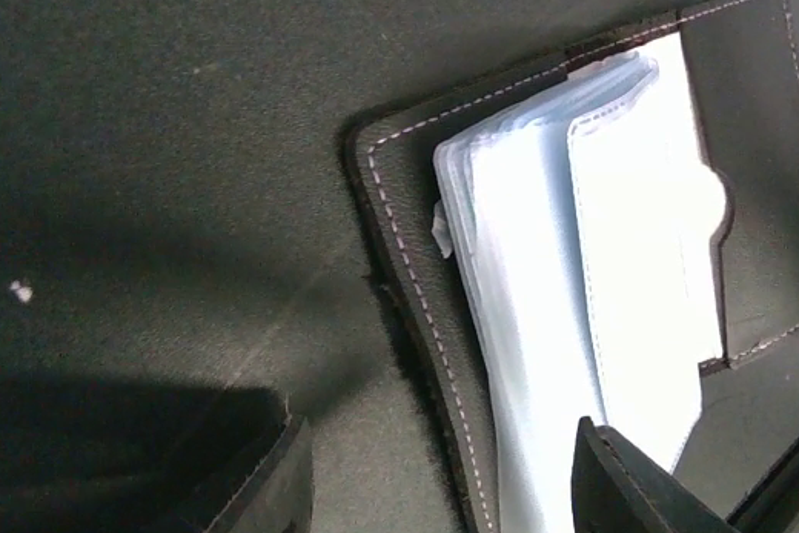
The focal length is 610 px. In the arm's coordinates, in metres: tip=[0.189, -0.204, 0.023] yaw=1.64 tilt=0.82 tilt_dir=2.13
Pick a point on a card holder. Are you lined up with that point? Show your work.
Card holder: pixel (781, 266)
Spot straight below the gripper: (374, 423)
Gap right in the image ≈ 0.130 m
Gap up in the image ≈ 0.020 m
Image right, in the arm's axes = (cos(yaw), sin(yaw)) = (cos(1.64), sin(1.64)) = (-0.069, 0.998)
Image up, in the arm's axes = (-sin(yaw), cos(yaw)) = (-0.998, -0.069)
Move = gap right · image right + gap up · image up = 0.130 · (-0.069, 0.998) + 0.020 · (-0.998, -0.069) = (-0.029, 0.128) m
Goal = tip + move = (0.189, -0.204) + (-0.029, 0.128) = (0.160, -0.076) m
Length of the move = √((-0.029)² + 0.128²) = 0.131 m
Lined up (within 0.02 m)? 0.131 ≥ 0.02, so no
